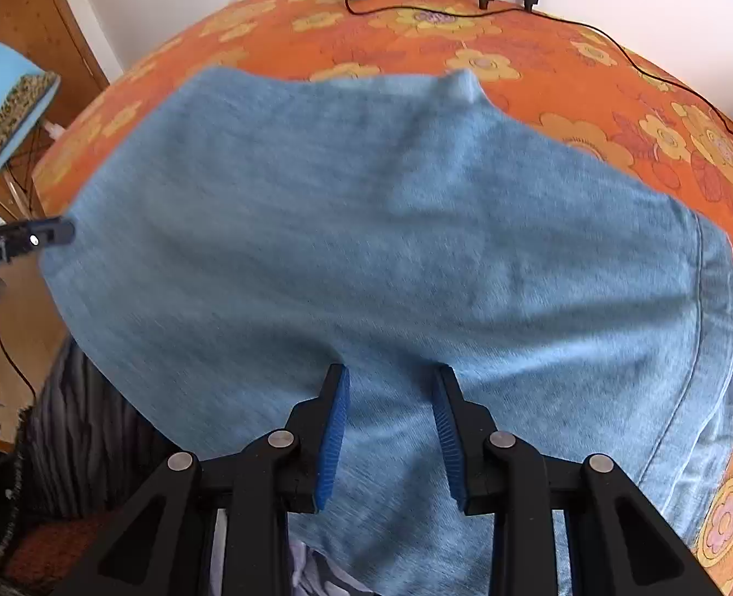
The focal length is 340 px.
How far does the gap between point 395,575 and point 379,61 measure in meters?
0.367

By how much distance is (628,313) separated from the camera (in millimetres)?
109

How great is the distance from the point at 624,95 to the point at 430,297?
0.337m

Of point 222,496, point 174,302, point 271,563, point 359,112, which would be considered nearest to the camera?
point 271,563

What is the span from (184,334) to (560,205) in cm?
19.6

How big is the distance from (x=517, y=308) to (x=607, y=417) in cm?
6.0

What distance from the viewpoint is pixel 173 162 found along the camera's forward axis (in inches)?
8.35

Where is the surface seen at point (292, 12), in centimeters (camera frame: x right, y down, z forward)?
(-12.5, -44.1, 37.3)

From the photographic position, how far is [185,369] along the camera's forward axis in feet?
0.462

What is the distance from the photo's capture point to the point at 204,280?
0.530 ft

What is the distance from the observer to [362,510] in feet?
0.361

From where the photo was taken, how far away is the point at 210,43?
0.369 meters

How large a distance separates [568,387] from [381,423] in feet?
0.241

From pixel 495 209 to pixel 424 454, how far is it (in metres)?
0.115

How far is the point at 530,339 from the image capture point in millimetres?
115

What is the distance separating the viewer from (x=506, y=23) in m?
0.299

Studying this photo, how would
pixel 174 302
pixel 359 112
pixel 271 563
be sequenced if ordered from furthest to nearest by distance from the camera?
1. pixel 359 112
2. pixel 174 302
3. pixel 271 563

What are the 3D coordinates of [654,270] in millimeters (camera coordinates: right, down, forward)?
(133, -12, 113)

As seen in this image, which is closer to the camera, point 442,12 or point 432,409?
point 432,409

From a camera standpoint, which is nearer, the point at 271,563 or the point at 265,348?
the point at 271,563

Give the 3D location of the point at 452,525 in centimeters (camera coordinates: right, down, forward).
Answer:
(3.1, 8.7, 10.4)

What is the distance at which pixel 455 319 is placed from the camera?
0.127 m

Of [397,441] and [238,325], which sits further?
[238,325]
